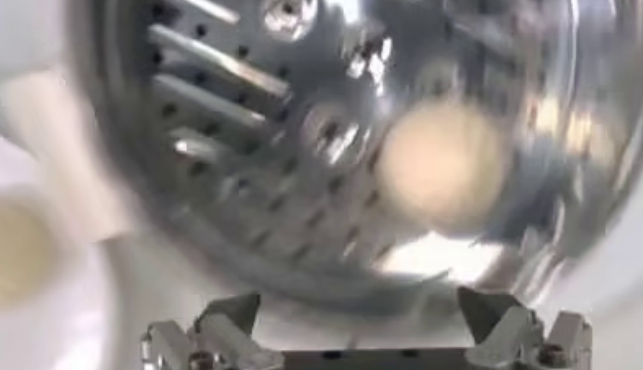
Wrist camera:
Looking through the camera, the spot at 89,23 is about 24.1 centimetres away.
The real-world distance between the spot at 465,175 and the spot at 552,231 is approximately 5.7 centimetres.
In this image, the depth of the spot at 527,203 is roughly 31.1 centimetres.
